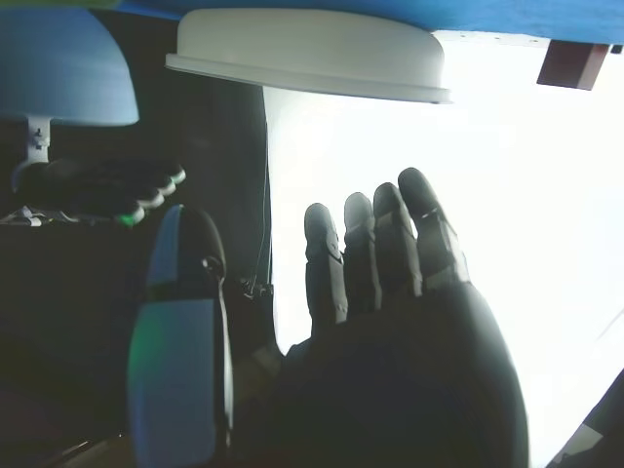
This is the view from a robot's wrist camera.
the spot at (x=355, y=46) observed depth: 18.2 cm
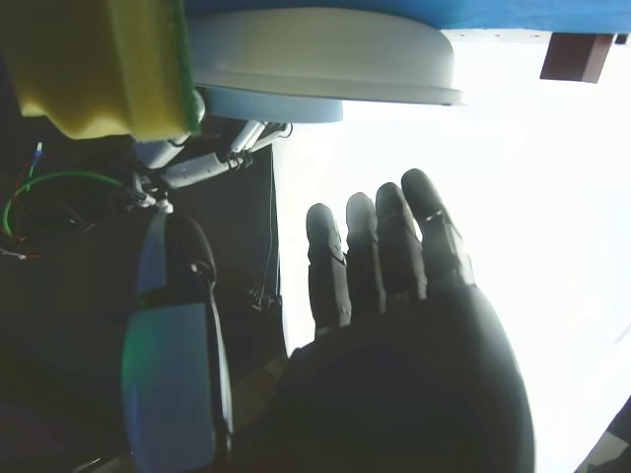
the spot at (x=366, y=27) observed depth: 17.6 cm
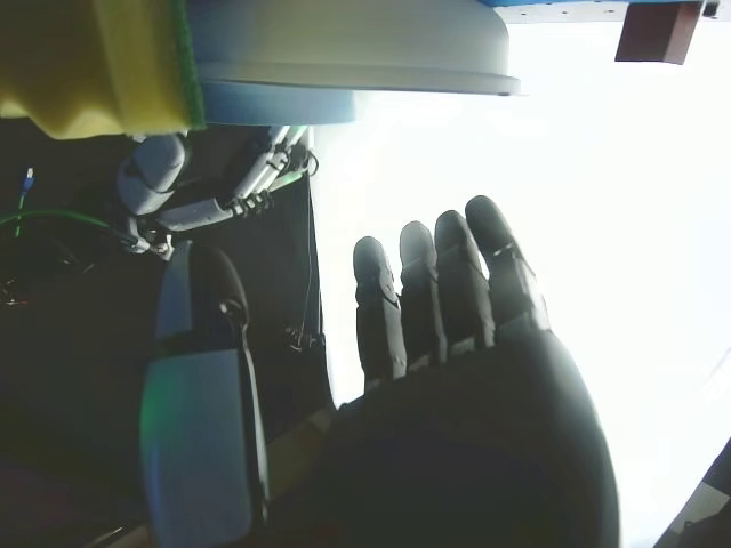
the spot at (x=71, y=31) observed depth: 9.9 cm
